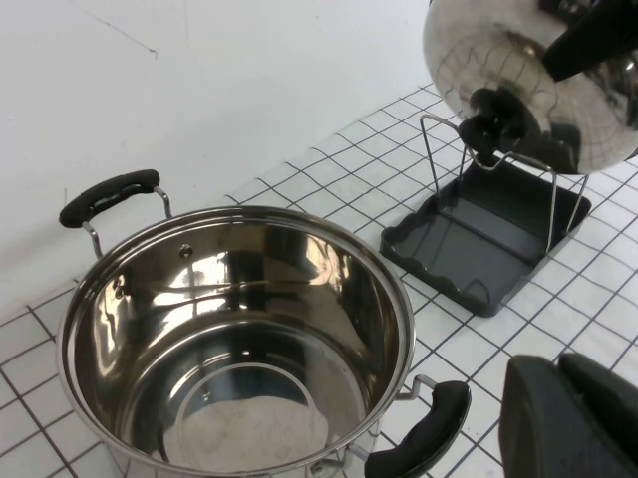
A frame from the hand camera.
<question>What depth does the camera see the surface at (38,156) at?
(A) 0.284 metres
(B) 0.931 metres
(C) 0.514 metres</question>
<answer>C</answer>
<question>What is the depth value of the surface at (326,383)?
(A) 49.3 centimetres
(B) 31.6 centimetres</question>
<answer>A</answer>
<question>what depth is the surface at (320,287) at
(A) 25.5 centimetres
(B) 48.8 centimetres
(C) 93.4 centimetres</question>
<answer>B</answer>
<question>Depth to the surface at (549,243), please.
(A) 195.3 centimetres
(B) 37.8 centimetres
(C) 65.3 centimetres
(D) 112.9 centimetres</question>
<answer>C</answer>
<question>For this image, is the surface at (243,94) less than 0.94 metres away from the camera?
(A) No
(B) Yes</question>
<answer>B</answer>
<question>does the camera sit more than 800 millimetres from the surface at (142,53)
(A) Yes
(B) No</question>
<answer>B</answer>
